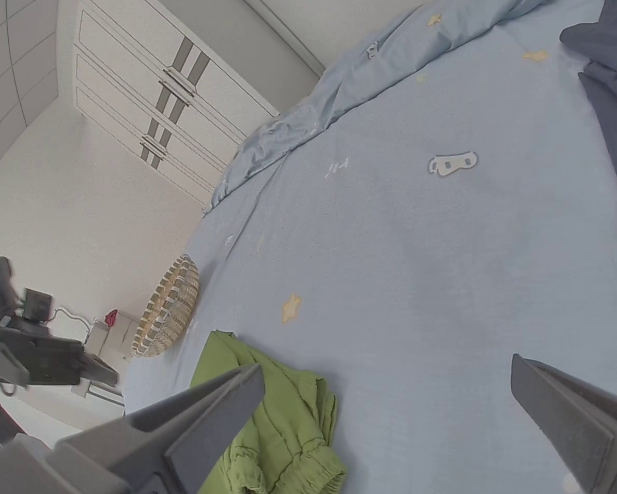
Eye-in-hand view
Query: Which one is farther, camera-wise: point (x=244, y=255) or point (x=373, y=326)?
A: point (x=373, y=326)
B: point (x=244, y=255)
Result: B: point (x=244, y=255)
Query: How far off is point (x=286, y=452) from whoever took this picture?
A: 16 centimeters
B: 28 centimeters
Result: A: 16 centimeters
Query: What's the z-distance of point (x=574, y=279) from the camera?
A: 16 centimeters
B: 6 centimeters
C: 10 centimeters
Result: C: 10 centimeters
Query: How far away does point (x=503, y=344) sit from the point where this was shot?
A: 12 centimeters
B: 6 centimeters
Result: A: 12 centimeters
